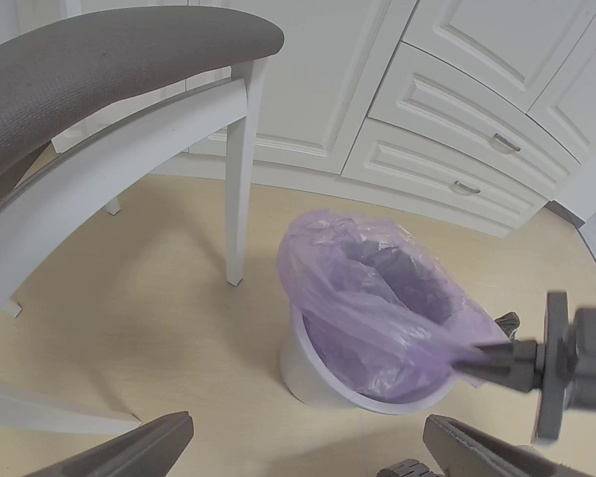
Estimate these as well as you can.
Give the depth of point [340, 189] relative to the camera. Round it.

30in

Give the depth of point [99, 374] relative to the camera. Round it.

13in

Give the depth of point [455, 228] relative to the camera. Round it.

34in

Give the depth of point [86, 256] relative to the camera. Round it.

19in

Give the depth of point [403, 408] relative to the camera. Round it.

8in

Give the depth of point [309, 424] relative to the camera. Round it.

14in

